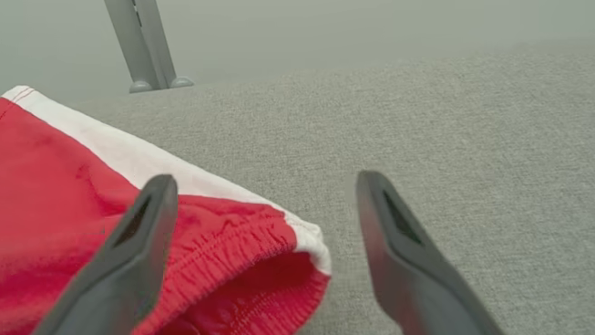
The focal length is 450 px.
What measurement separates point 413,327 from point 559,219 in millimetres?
183

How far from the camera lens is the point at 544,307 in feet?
0.629

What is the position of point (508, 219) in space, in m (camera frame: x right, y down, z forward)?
(0.102, 0.025, 0.230)

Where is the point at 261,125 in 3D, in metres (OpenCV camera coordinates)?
(-0.025, -0.030, 0.319)

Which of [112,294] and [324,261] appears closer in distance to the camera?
[112,294]

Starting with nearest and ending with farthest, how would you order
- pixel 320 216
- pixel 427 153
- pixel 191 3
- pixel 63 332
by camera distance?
pixel 63 332 → pixel 320 216 → pixel 427 153 → pixel 191 3

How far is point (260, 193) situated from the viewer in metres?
0.257

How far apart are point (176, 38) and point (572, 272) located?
0.593m

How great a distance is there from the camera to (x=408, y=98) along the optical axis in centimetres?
33.6

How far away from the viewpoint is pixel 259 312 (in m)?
0.155

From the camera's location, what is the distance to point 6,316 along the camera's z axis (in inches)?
6.38

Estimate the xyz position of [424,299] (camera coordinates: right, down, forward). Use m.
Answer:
(0.021, 0.022, 0.078)

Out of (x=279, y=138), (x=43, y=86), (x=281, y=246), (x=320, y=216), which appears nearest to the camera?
(x=281, y=246)

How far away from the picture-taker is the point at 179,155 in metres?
0.295

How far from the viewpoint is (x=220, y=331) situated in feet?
0.495

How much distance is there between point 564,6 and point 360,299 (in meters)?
0.670

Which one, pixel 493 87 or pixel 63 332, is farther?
pixel 493 87

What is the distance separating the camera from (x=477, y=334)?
0.071m

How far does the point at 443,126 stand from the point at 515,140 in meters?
0.042

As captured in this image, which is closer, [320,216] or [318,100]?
[320,216]

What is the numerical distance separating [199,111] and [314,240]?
0.729 feet

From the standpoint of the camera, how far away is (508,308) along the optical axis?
192mm

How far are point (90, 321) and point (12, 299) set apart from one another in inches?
5.31
